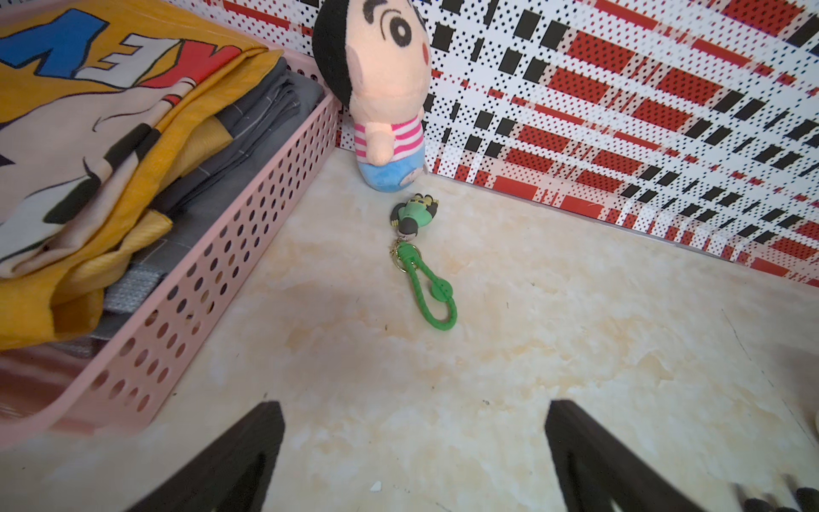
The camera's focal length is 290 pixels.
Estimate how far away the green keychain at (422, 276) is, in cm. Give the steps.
Actual span ~ 12.9 cm
Edge pixels: (409, 199), (431, 324)
Span in pixels = sqrt((431 - 409)**2 + (324 - 199)**2) = 127 px
Distance from the camera = focal length * actual span / span in pixels = 290 * 12.9 / 127 = 29.5 cm
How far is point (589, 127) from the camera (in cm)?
37.6
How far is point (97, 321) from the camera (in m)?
0.15
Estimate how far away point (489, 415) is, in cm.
23.2
